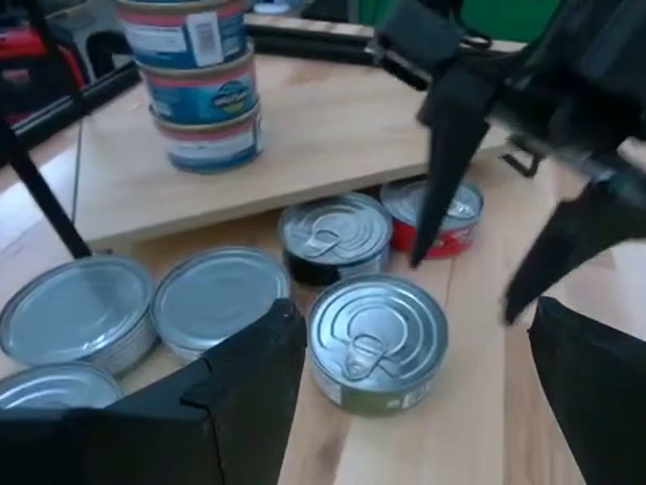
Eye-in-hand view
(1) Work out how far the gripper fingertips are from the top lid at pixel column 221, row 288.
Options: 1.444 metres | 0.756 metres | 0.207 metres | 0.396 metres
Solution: 0.207 metres
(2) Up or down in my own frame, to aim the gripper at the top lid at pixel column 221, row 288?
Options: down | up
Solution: down
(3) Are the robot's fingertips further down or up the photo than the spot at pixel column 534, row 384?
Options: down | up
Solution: up
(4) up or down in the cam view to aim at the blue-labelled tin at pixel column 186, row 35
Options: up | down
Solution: up
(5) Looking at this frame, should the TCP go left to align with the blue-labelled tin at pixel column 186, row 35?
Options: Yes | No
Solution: Yes
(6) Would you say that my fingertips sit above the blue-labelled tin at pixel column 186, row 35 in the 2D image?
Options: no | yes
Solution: no
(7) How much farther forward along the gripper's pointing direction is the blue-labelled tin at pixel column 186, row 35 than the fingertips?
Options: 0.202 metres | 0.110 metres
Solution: 0.202 metres
